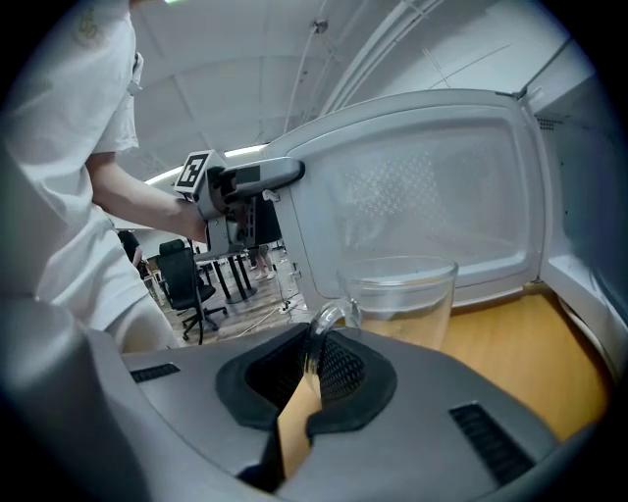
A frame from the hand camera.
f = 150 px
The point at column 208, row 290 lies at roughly 1.347 meters from the camera.
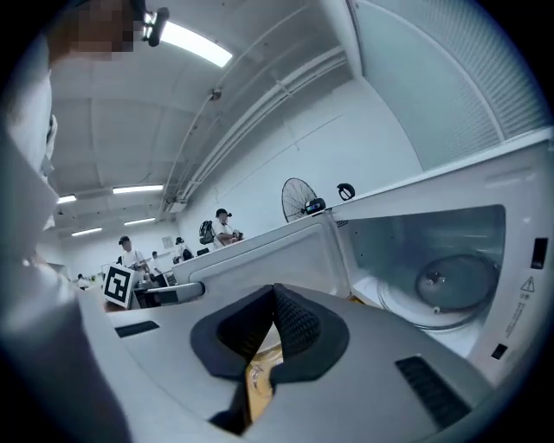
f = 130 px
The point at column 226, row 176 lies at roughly 2.972 meters from the camera.
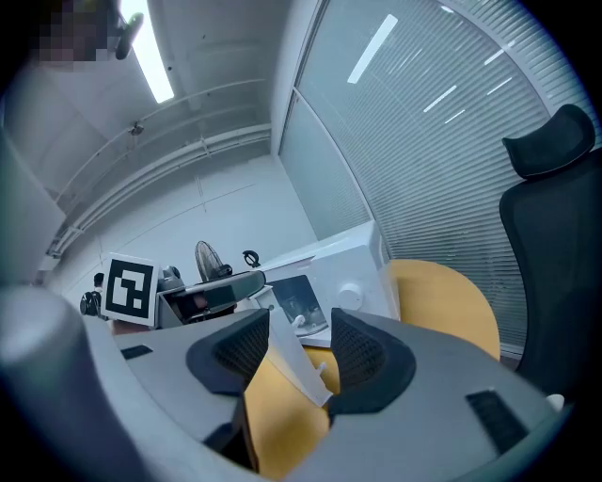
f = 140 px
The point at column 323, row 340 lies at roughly 0.295 meters from the camera.
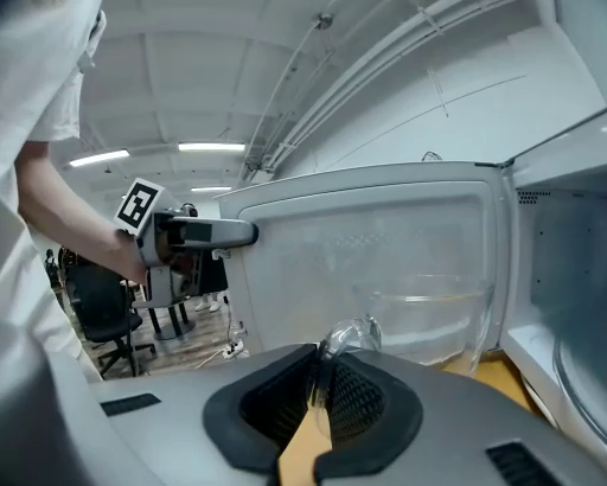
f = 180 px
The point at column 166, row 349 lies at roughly 1.327 meters from the camera.
